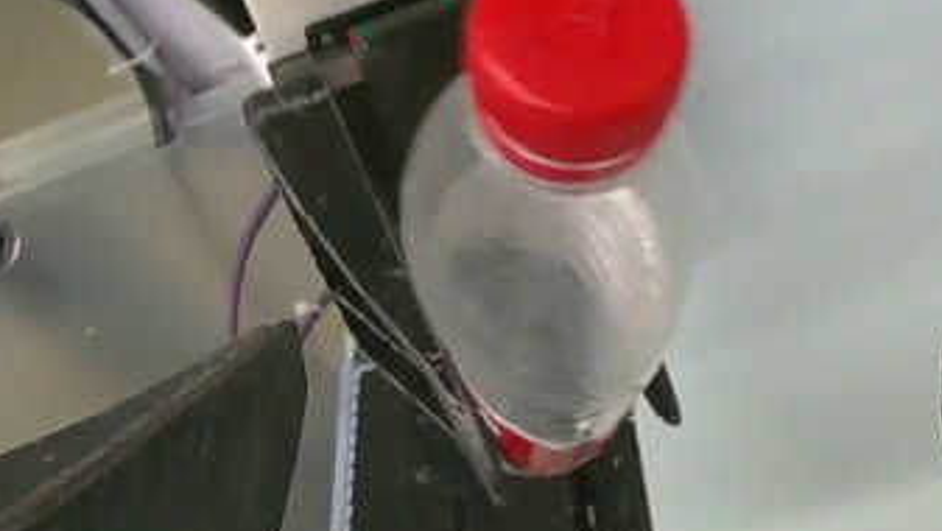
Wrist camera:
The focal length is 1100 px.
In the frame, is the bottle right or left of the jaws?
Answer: Left.
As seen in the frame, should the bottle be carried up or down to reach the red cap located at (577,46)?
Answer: Up.
